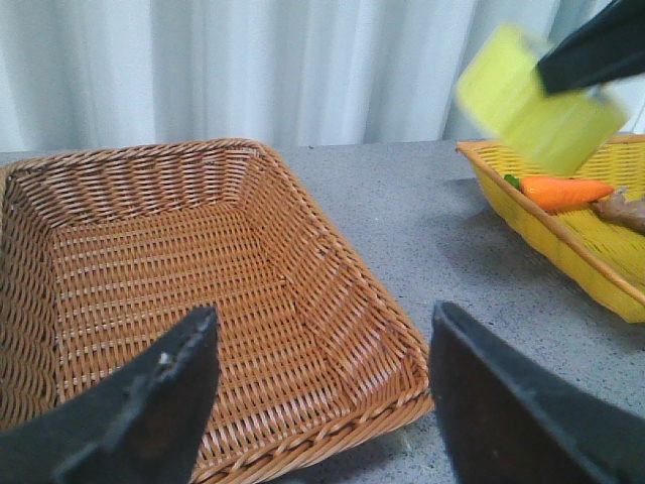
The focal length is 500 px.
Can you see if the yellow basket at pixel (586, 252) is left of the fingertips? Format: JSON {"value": false}
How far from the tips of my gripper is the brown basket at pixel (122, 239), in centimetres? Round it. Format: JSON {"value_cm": 36}
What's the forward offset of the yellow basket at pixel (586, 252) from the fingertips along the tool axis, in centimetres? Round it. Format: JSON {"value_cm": 28}
